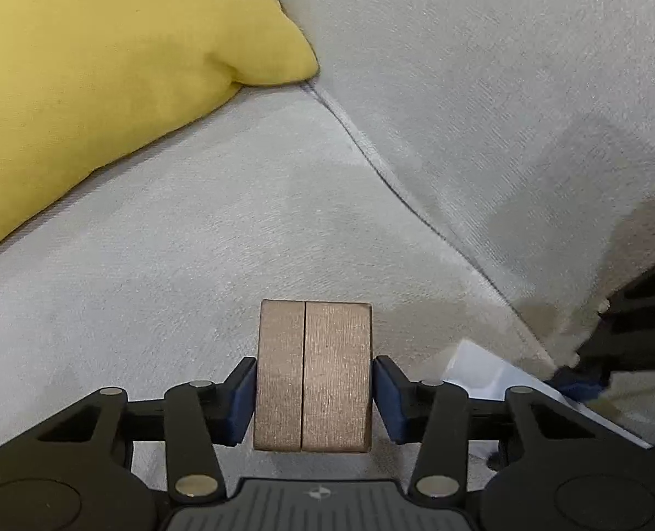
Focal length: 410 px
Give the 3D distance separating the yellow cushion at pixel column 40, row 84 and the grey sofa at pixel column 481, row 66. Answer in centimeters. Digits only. 28
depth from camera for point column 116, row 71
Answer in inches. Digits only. 9
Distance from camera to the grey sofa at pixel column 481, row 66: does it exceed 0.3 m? nope
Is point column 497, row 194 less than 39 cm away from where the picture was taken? yep
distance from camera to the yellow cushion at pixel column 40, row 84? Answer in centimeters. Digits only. 20
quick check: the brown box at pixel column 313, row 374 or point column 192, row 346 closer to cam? brown box at pixel column 313, row 374
